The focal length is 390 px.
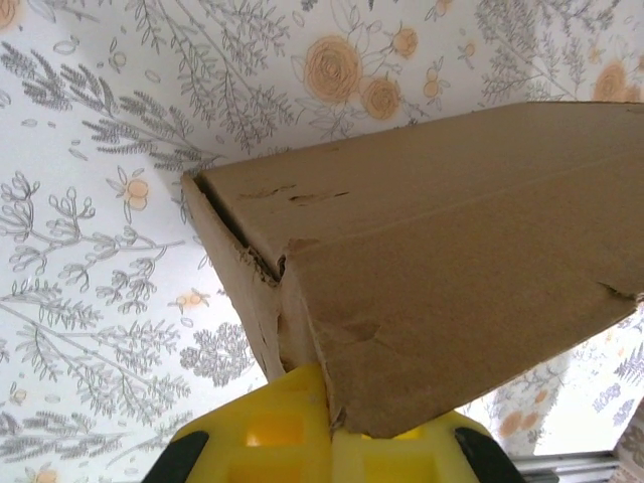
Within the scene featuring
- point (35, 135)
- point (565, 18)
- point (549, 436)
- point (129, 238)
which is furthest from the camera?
point (549, 436)

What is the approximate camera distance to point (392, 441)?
0.062 meters

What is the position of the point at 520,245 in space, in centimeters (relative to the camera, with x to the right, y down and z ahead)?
(5.0, 0.1, 10.0)

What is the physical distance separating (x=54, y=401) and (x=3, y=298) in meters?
0.075

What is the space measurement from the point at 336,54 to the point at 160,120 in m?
0.115

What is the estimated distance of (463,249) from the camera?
0.327 ft

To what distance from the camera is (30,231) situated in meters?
0.207

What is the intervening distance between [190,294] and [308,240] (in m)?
0.175

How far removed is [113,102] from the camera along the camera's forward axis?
203mm

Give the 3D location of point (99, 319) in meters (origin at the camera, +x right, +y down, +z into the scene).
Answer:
(-0.138, 0.047, 0.236)

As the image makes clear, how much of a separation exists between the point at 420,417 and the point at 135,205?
20.9 cm

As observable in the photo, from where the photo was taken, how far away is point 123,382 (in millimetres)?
256

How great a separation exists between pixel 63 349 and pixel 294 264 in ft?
0.688

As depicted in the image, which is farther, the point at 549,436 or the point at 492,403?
the point at 549,436

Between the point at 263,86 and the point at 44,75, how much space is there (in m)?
0.109

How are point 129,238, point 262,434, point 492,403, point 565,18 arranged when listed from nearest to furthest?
point 262,434, point 129,238, point 565,18, point 492,403

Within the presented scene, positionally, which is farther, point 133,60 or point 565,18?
point 565,18

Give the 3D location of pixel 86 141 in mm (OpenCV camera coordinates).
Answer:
(-126, -53, 204)

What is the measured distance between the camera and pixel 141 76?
20.5 cm

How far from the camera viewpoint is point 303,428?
0.066 metres

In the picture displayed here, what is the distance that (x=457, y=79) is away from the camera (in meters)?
0.291

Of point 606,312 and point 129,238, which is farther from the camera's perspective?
point 129,238

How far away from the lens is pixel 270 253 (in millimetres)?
108
